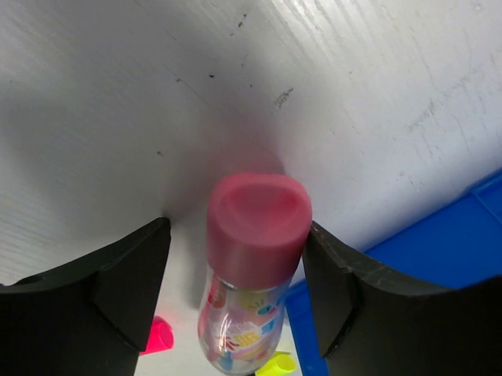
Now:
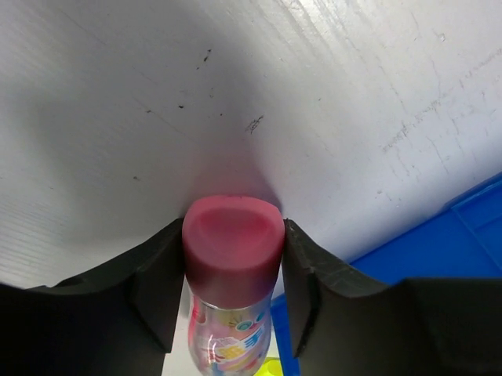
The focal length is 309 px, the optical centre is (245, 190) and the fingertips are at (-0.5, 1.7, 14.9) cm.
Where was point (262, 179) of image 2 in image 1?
[286, 158]
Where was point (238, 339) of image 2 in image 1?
[256, 324]
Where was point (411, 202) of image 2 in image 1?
[431, 186]
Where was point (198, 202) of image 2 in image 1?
[226, 179]
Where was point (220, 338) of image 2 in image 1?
[238, 322]
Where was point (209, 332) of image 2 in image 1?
[225, 317]
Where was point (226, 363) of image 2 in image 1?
[240, 351]
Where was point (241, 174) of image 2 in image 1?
[266, 151]
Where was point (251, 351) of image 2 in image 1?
[266, 338]
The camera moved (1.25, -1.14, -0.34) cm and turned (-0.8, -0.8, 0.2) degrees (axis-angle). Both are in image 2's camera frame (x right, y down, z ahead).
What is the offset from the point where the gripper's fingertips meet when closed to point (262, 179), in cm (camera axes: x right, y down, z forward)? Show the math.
Match in image 1: (286, 158)
Lens distortion: small
Corrected for the turn = (286, 158) rotated by (0.8, 0.8, -0.2) degrees = (290, 153)
Disparity in x = 290 − 262 = 28 px
Pixels from centre = 290 − 245 = 45 px
Depth = (focal length × move right − pixels from centre × move ahead) ÷ disparity = (309 × 1.25 − 45 × (-0.34)) ÷ 28 = (386.25 − (-15.3)) ÷ 28 = 401.55 ÷ 28 = 14.3 cm
Right of the camera = (x − centre x) × depth ÷ focal length = (262 − 245) × 14.3 ÷ 309 = 0.8 cm
Down from the camera = (y − centre y) × depth ÷ focal length = (179 − 190) × 14.3 ÷ 309 = -0.5 cm
From the fingertips = (right, down, depth) − fingertips = (0.8, -0.5, 14.3) − (-0.5, 1.7, 14.9) = (1.3, -2.2, -0.6) cm
Between the fingers? no
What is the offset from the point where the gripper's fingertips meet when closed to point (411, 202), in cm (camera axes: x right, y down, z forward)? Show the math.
Match in image 1: (431, 186)
Lens distortion: small
Corrected for the turn = (431, 186) rotated by (0.8, 0.8, -0.2) degrees = (437, 181)
Disparity in x = 437 − 411 = 26 px
Pixels from centre = 437 − 245 = 192 px
Depth = (focal length × move right − pixels from centre × move ahead) ÷ disparity = (309 × 1.25 − 192 × (-0.34)) ÷ 26 = (386.25 − (-65.28)) ÷ 26 = 451.53 ÷ 26 = 17.4 cm
Right of the camera = (x − centre x) × depth ÷ focal length = (411 − 245) × 17.4 ÷ 309 = 9.3 cm
Down from the camera = (y − centre y) × depth ÷ focal length = (202 − 190) × 17.4 ÷ 309 = 0.7 cm
From the fingertips = (right, down, depth) − fingertips = (9.3, 0.7, 17.4) − (-0.5, 1.7, 14.9) = (9.8, -1.0, 2.5) cm
Between the fingers? no
